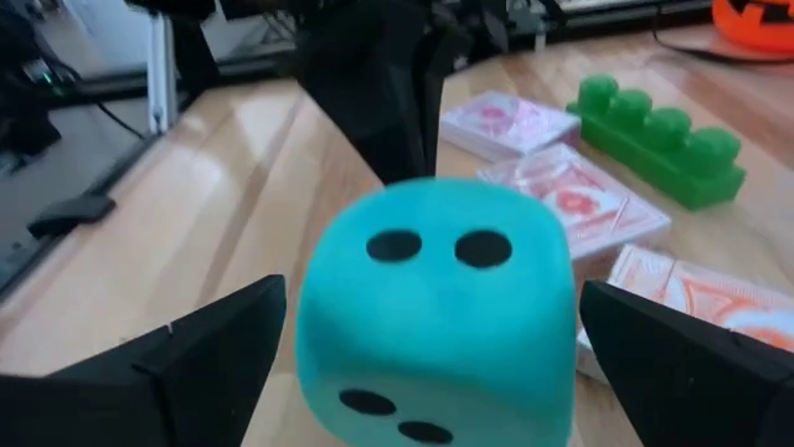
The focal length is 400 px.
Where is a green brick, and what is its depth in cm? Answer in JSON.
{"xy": [679, 159], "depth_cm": 23.4}
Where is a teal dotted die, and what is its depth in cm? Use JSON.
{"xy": [478, 314], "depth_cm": 10.2}
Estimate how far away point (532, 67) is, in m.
0.429
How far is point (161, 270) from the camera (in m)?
0.256
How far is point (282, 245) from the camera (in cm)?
26.0
